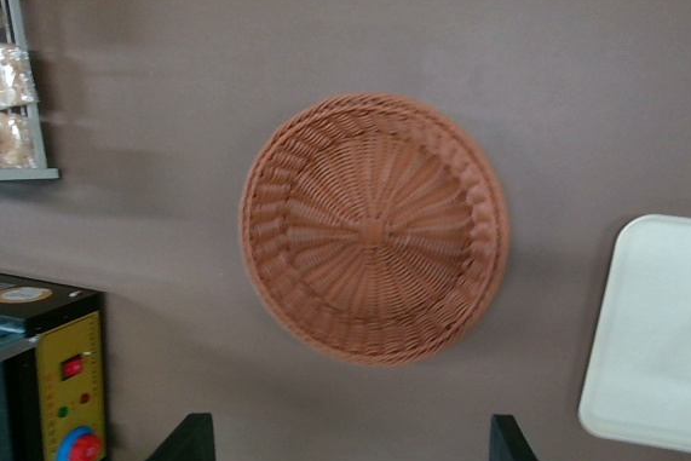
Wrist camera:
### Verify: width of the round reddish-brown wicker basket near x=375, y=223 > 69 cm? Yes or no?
No

